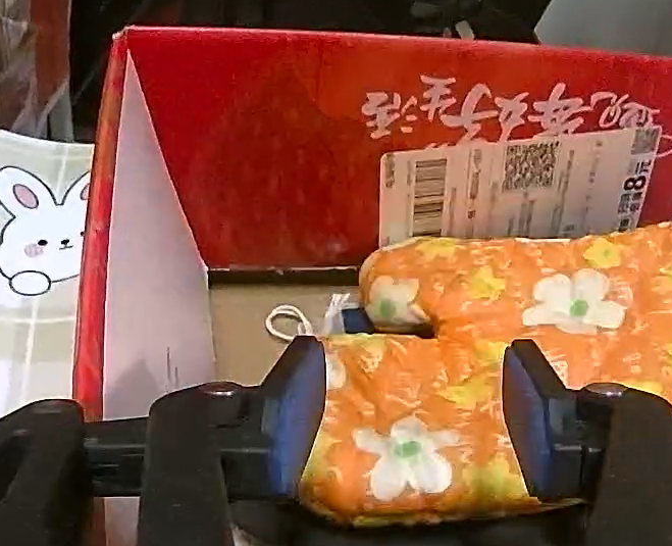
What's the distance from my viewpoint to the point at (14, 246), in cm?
34.5cm
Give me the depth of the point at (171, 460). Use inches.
3.5in
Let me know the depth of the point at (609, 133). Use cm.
31.2cm
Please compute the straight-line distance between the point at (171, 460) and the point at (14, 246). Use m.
0.292m
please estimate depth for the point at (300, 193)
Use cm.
30.9cm
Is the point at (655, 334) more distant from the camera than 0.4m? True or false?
False
